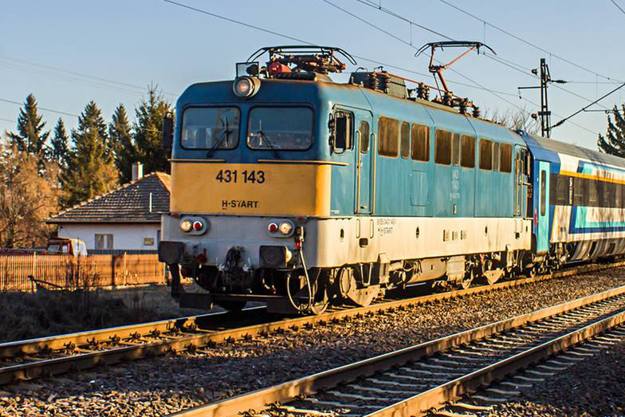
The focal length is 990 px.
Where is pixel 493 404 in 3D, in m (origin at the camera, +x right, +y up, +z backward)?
(1.67, -1.80, -9.21)

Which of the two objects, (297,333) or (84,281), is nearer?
(297,333)

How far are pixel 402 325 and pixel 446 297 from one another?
14.1 ft

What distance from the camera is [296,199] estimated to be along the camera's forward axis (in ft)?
44.3

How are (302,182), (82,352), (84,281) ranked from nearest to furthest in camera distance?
(82,352)
(302,182)
(84,281)

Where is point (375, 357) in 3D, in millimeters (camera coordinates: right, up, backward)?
(679, -1594, -10774)

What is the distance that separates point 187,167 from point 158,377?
4.75 m

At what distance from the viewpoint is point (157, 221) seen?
53.1 metres

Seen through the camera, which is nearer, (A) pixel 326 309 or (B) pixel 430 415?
(B) pixel 430 415

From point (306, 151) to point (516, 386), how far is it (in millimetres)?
4760

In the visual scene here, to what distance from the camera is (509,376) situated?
10637 mm

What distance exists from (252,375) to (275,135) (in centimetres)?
456

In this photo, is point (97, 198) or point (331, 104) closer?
point (331, 104)

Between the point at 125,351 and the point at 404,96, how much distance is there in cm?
738

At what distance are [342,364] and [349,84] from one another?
513 centimetres

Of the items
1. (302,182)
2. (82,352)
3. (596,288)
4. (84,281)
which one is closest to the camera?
(82,352)

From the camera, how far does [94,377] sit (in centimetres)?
1001

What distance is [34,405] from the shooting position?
8.67 metres

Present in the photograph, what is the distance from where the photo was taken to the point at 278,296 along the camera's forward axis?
13909mm

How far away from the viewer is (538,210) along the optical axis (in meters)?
22.7

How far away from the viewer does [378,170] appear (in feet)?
48.8

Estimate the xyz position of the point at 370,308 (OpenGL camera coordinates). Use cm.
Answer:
(93, -157, -1587)

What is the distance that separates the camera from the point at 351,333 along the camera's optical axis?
13457 mm
